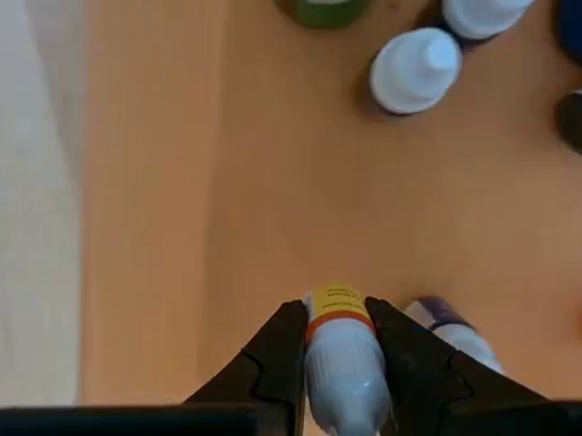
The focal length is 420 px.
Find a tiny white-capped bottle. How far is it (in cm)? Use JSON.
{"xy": [415, 66], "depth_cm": 9.4}
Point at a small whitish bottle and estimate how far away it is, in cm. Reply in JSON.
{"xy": [430, 310], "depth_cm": 12.9}
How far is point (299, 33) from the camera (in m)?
0.128
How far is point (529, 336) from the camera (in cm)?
14.6
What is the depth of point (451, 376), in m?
0.065
